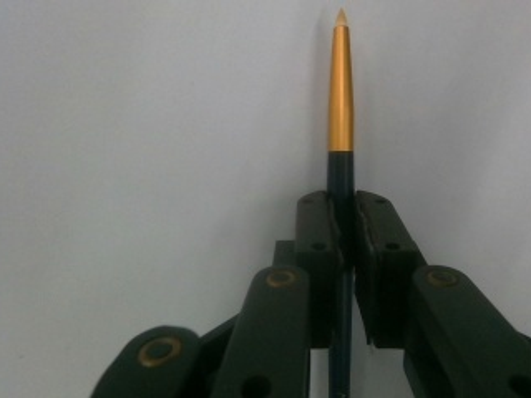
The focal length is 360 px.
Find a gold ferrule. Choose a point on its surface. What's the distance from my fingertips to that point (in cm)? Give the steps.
Where the fingertips would meet: pixel (339, 220), depth: about 11.2 cm
Gold ferrule: pixel (342, 88), depth: about 10.1 cm
Forward = object depth - fingertip depth = 10.1 - 11.2 = -1.1 cm
Right of the fingertips: about 0.0 cm
Down from the fingertips: about -3.8 cm
Straight-line distance = sqrt(forward^2 + right^2 + down^2) = sqrt((-1.1)^2 + 0.0^2 + (-3.8)^2) = 4.0 cm
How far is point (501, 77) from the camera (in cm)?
11.5
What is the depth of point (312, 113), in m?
0.108
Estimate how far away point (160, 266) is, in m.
0.105
